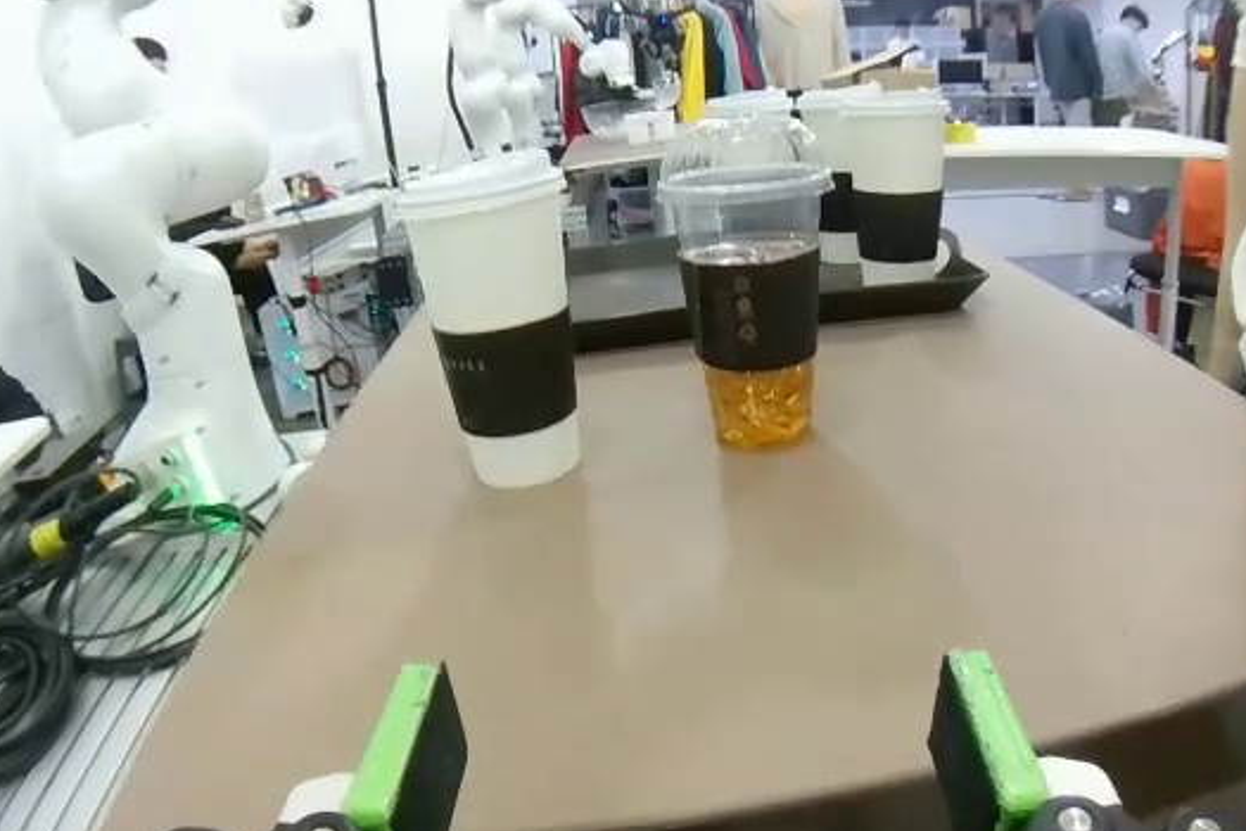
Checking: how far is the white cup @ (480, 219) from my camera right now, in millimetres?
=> 388 millimetres.
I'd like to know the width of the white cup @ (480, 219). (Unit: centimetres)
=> 6.8 centimetres.
